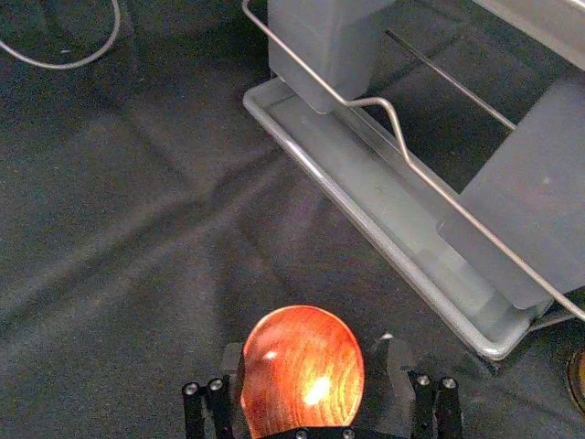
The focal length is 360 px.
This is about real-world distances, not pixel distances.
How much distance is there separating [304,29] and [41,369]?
231mm

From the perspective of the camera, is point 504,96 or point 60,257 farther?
point 504,96

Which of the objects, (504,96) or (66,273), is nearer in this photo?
(66,273)

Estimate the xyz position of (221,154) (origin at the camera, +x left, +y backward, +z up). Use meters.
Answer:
(0.051, -0.261, 0.048)

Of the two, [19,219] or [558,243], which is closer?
[558,243]

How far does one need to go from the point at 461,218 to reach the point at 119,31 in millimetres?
323

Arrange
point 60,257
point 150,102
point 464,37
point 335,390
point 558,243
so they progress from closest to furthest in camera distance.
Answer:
point 558,243
point 335,390
point 60,257
point 150,102
point 464,37

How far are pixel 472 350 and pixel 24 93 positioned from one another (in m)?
0.363

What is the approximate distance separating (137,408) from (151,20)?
32.0 cm

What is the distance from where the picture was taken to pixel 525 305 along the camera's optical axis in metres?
0.170

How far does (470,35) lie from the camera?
35.2 cm

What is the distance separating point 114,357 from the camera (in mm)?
194

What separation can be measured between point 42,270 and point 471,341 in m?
0.250

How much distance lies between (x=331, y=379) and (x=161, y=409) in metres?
0.090

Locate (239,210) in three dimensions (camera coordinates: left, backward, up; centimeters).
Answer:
(3.5, -24.0, 0.6)

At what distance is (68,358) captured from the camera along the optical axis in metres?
0.193

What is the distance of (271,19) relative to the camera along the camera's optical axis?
0.217 meters

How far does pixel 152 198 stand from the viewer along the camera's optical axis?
0.240 m

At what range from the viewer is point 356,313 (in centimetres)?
21.3

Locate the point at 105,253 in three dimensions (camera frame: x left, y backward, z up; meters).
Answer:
(0.115, -0.221, -0.021)

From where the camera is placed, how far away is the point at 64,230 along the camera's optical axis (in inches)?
8.90

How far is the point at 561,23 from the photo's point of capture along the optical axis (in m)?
0.093

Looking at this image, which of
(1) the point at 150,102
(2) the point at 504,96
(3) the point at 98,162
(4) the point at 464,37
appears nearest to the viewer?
(3) the point at 98,162
